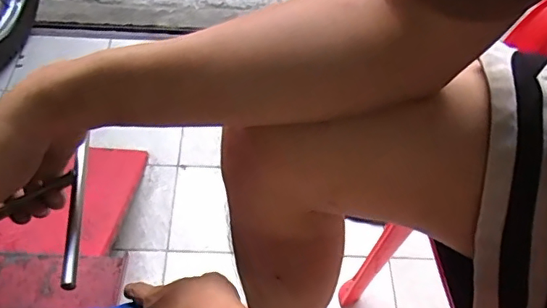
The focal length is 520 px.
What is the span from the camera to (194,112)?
1.148ft

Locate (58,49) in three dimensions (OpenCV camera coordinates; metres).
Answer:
(-0.520, -0.243, 1.262)

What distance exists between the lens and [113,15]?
142.5 cm

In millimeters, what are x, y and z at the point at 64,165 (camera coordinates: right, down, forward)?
(-165, 11, 399)

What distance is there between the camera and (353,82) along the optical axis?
0.351 m

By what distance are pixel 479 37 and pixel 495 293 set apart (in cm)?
19.7

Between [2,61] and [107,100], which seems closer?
[107,100]

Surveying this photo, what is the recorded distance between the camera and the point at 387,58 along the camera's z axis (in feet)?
1.132

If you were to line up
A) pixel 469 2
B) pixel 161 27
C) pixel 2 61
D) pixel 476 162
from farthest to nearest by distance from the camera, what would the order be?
pixel 161 27 > pixel 2 61 > pixel 476 162 > pixel 469 2

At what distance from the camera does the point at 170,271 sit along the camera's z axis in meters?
0.874

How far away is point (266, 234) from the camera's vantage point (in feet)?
1.527

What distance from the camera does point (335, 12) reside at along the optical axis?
345 millimetres

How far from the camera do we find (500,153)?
378 mm

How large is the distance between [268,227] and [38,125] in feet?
0.696

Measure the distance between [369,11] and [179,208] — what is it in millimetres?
667

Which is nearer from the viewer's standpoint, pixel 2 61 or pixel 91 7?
pixel 2 61

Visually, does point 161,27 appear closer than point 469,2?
No

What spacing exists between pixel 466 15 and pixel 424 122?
8.6 centimetres

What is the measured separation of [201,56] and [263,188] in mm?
135

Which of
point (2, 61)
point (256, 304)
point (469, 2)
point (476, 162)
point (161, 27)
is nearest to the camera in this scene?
point (469, 2)

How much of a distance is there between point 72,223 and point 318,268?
0.803 feet

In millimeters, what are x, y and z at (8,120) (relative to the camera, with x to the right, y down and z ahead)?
(-167, -19, 323)

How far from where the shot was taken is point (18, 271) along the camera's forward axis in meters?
0.497
